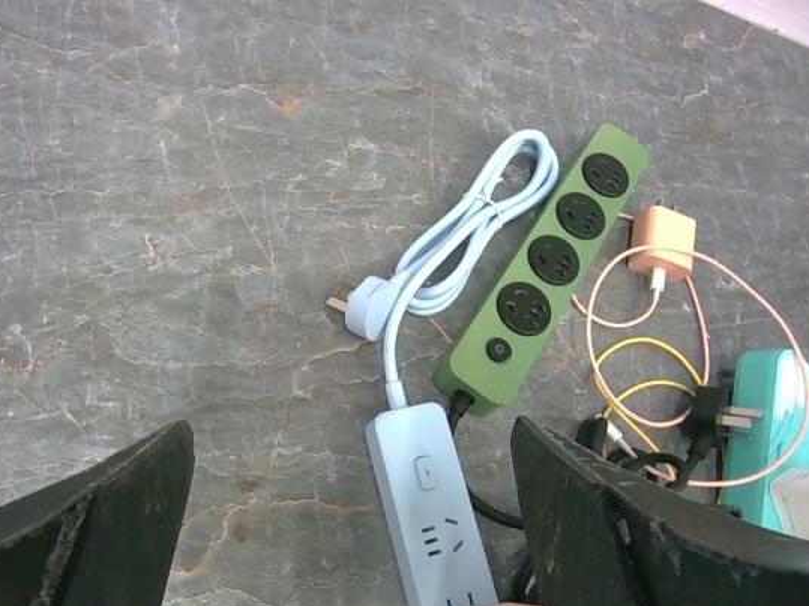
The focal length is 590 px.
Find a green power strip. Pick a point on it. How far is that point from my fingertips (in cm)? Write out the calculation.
Where the fingertips would meet: at (351, 435), depth ≈ 14.9 cm
Green power strip: at (497, 348), depth ≈ 35.5 cm
Forward = object depth − fingertip depth = 35.5 − 14.9 = 20.6 cm
Right of the fingertips ≈ 8.6 cm
Down from the fingertips ≈ -2.6 cm
Distance = √(forward² + right² + down²) = √(20.6² + 8.6² + (-2.6)²) = 22.5 cm
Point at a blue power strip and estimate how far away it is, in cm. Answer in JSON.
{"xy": [767, 383], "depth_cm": 39.5}
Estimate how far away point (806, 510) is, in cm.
36.1
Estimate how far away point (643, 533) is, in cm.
8.2
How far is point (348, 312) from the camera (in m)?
0.343
